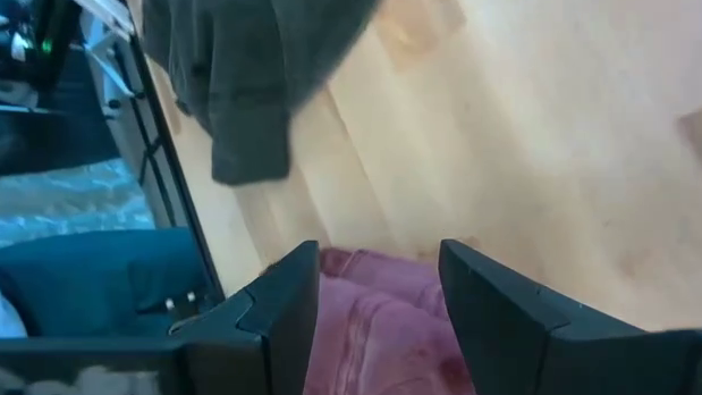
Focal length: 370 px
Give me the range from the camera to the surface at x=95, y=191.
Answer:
1.940 m
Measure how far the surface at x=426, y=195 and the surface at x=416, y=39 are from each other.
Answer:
0.079 m
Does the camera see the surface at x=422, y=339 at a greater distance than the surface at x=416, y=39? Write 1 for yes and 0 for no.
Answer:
0
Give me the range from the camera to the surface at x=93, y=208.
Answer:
1.886 m
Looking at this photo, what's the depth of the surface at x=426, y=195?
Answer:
0.190 m
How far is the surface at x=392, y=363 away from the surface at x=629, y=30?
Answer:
0.147 m
